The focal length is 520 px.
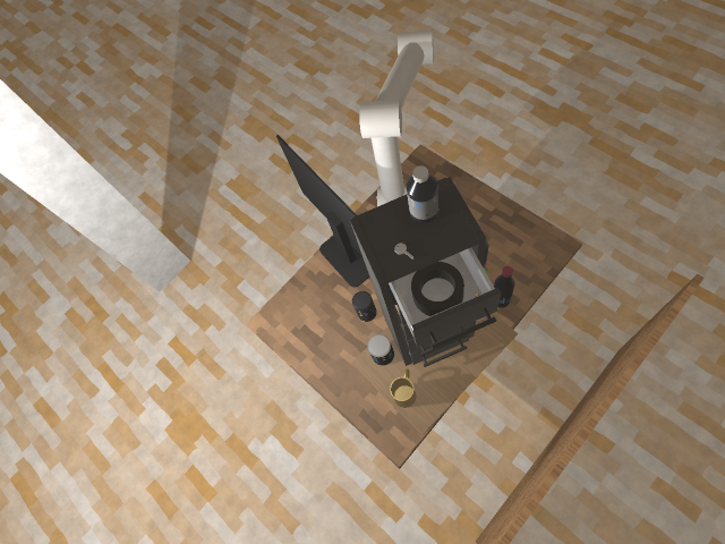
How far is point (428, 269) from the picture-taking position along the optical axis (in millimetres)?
1164

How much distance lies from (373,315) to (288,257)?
101.1cm

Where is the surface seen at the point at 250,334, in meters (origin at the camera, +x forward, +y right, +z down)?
(2.502, -0.534, 0.301)

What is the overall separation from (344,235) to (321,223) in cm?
102.4

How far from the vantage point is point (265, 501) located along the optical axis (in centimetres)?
218.1

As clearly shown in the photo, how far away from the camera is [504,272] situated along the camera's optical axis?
5.005 ft

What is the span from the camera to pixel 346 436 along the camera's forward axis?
7.342 feet

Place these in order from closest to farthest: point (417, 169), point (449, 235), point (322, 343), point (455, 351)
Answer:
point (417, 169), point (449, 235), point (455, 351), point (322, 343)

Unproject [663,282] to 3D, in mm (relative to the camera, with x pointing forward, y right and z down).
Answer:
(2297, 1321, 47)

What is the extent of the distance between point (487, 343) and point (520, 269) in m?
0.288

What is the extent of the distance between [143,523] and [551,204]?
7.658ft

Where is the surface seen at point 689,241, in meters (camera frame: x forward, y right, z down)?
(2.355, 1.471, -0.135)

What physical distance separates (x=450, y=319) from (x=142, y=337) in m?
1.991

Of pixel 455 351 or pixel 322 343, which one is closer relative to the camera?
pixel 455 351

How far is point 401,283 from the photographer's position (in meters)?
1.212

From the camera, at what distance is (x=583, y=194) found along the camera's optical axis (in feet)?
8.311

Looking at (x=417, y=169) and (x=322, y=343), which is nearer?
(x=417, y=169)

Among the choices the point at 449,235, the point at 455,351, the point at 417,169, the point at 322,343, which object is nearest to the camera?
the point at 417,169

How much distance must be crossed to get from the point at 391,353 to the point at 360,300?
0.628 ft

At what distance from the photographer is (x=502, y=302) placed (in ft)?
5.489

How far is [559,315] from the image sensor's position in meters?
2.310

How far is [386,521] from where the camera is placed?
81.81 inches
